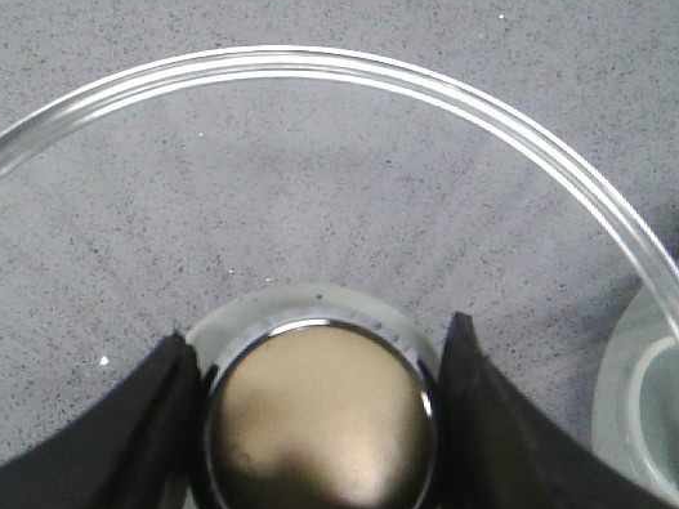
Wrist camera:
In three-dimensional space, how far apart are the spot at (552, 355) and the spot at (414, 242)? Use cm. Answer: The 3D distance between the spot at (552, 355) and the spot at (414, 242) comes to 10.4 cm.
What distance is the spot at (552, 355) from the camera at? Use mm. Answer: The depth of the spot at (552, 355) is 376 mm.
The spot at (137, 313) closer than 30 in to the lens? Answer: yes
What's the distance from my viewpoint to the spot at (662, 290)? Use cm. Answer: In camera coordinates, the spot at (662, 290) has a depth of 17.2 cm.
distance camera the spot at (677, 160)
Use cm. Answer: The distance from the camera to the spot at (677, 160) is 42.4 cm.
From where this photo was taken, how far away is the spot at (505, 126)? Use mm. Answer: The estimated depth of the spot at (505, 126) from the camera is 176 mm.
